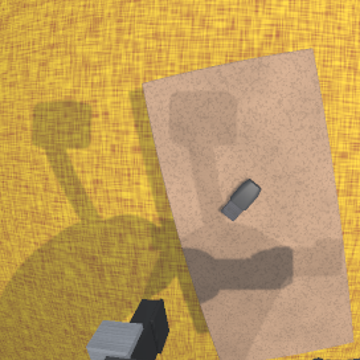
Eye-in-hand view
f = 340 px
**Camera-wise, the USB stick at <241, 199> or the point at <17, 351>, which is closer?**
The USB stick at <241, 199>.

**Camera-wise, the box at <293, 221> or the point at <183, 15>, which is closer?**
The box at <293, 221>.

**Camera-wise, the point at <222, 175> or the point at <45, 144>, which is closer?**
The point at <222, 175>.

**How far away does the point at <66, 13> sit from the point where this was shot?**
33.4 cm.

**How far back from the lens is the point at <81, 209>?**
37.9 cm.

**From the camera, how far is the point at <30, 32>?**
34.8 cm.

